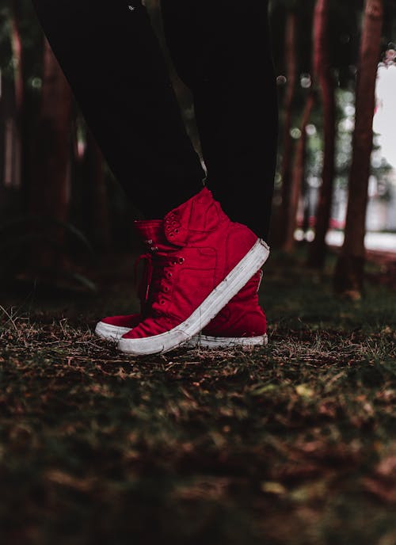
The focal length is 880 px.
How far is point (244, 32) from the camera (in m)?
1.382
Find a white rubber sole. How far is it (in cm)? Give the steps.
Position in the image: (193, 342)
Edge pixels: (95, 331), (266, 344)
Size in pixels = sqrt((266 - 95)^2 + (344 - 331)^2) = 171 px
Real size ≈ 27.4 cm
Distance = focal length * real size / size in pixels = 880 * 27.4 / 171 = 141.0 cm
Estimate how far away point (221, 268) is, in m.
1.371
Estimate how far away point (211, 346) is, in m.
1.402
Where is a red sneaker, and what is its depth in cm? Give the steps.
Position in the image: (218, 329)
Edge pixels: (95, 331), (264, 318)
Size in pixels = sqrt((264 - 95)^2 + (331 - 318)^2) = 169 px
Real size ≈ 27.1 cm
Distance = focal length * real size / size in pixels = 880 * 27.1 / 169 = 141.1 cm
